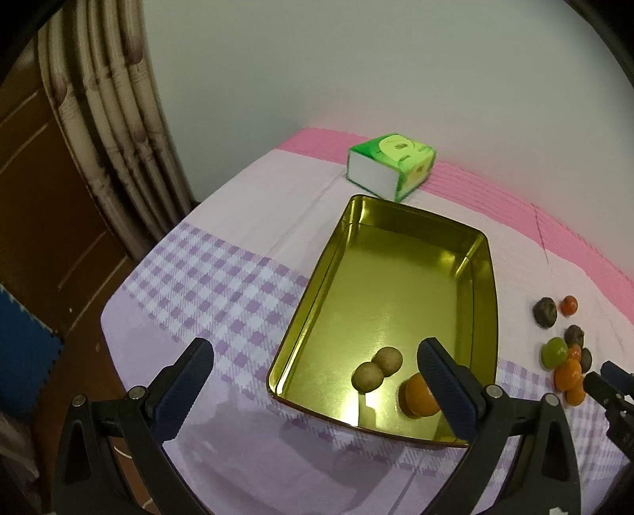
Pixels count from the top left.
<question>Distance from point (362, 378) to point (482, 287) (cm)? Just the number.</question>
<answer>16.7</answer>
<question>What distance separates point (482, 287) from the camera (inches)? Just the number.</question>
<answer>8.8</answer>
